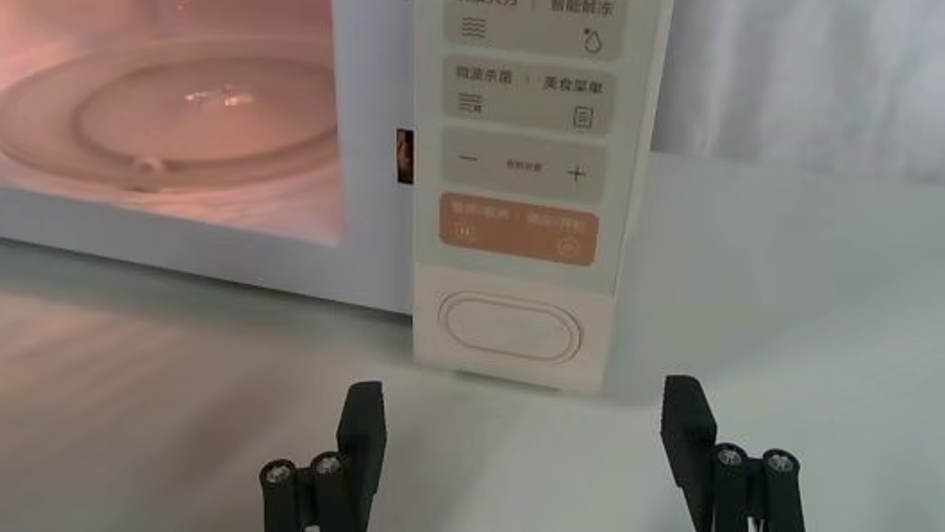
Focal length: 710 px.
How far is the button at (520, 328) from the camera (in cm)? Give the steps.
Physical span ≈ 5.7 cm
Edge pixels: (440, 314), (579, 339)
Span in the image = √((579 − 440)² + (339 − 314)²) = 141 px
Depth = focal length × physical span ÷ span in the image = 710 × 5.7 ÷ 141 = 28.7 cm
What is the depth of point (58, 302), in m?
0.338
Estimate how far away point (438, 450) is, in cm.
27.7
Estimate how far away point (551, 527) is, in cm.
25.0
